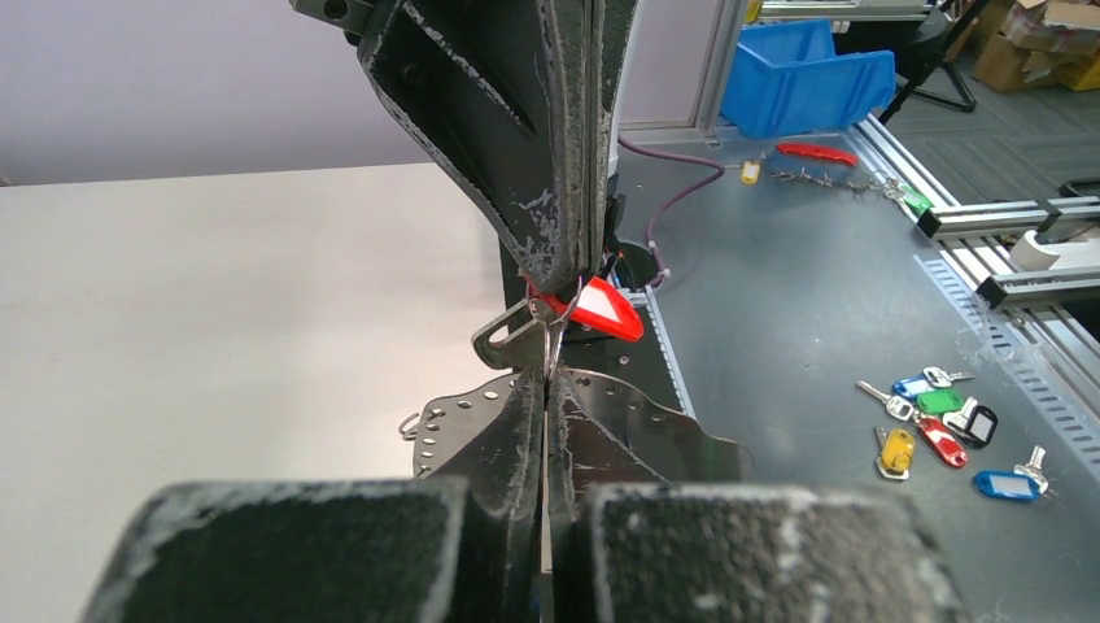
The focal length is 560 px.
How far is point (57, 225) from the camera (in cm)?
67.5
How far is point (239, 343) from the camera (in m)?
0.564
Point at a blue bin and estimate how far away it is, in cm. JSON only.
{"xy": [799, 90], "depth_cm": 78.4}
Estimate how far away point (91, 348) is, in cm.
55.4
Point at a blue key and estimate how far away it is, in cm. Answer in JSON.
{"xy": [1002, 486], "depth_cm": 47.2}
